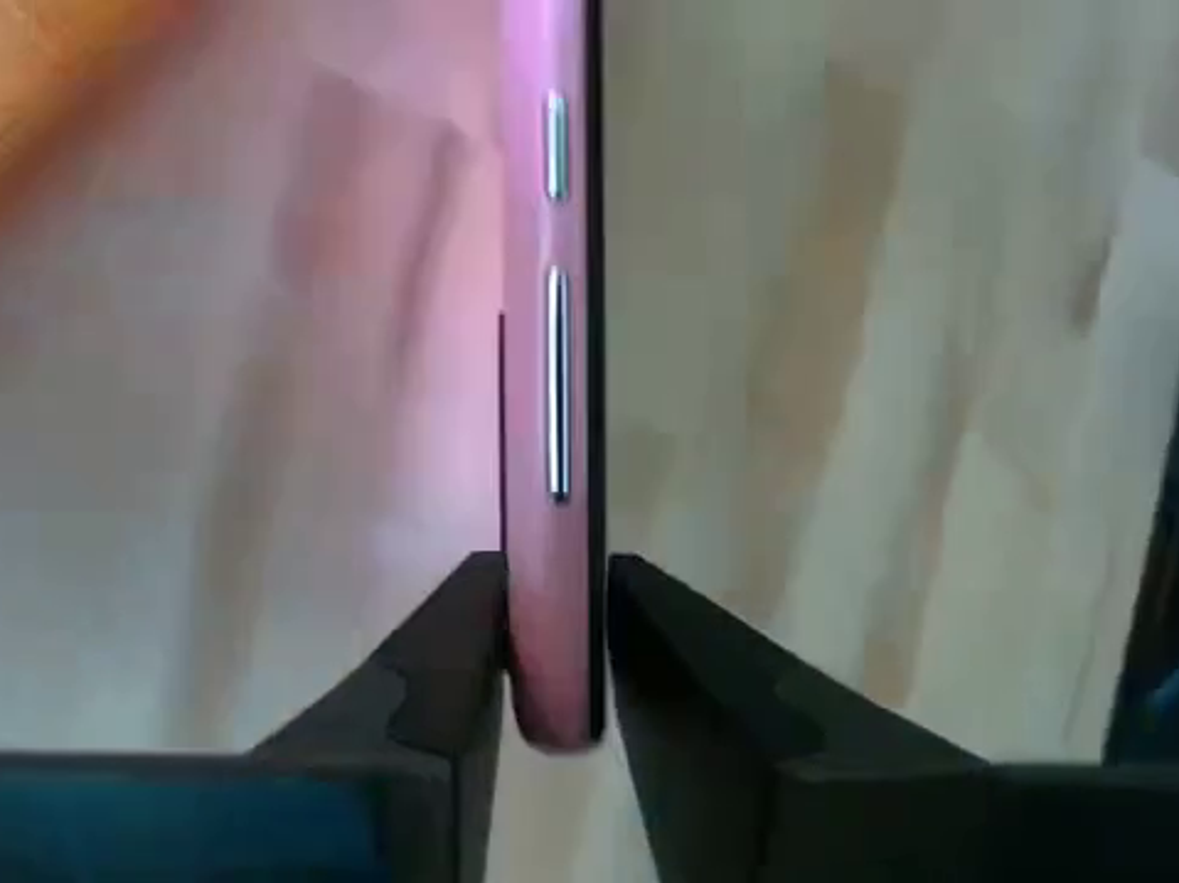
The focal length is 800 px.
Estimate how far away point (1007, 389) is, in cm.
22.2
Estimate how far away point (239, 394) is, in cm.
12.9
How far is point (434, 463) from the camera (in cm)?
14.5
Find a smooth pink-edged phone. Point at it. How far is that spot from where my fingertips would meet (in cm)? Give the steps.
Where the fingertips would meet: pixel (549, 587), depth: about 11.0 cm
Smooth pink-edged phone: pixel (555, 530), depth: about 8.5 cm
Forward = object depth - fingertip depth = 8.5 - 11.0 = -2.5 cm
Right of the fingertips: about -0.2 cm
Down from the fingertips: about -1.0 cm
Straight-line distance = sqrt(forward^2 + right^2 + down^2) = sqrt((-2.5)^2 + (-0.2)^2 + (-1.0)^2) = 2.7 cm
